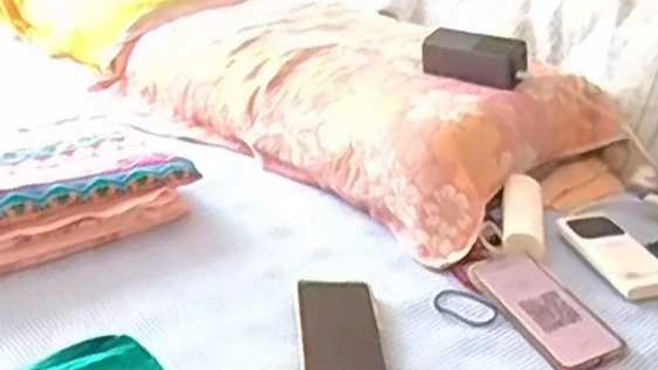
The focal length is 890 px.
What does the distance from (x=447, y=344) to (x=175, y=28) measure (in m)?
0.76

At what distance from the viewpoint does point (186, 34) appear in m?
1.36

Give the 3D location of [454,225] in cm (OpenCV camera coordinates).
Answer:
(13.8, 4.4, 96.8)

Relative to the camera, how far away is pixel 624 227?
100.7cm

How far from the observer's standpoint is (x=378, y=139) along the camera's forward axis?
103.5 cm

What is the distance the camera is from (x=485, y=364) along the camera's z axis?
802 mm

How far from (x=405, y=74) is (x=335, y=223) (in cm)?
24.1

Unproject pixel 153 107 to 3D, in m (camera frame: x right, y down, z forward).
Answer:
(-0.255, -0.113, 1.305)

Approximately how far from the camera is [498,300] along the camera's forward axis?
0.87 metres

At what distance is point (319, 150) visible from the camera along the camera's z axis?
3.565 feet

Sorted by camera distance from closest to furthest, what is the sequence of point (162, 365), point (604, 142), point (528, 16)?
1. point (162, 365)
2. point (604, 142)
3. point (528, 16)

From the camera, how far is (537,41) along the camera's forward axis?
50.49 inches

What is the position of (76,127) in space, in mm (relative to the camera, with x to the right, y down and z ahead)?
(-308, -71, 1095)

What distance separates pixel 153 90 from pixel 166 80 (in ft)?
0.08

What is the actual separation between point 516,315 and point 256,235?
300 mm

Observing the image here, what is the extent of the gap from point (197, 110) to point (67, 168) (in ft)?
0.95

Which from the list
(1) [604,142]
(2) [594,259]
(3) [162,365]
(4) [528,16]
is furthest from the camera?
(4) [528,16]

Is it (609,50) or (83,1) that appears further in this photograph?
(83,1)

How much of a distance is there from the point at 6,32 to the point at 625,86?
1.09 meters

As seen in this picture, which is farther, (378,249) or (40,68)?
(40,68)

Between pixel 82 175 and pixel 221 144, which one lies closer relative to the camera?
pixel 82 175

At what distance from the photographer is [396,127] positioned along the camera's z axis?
1.03m

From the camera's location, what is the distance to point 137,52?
138.4 cm
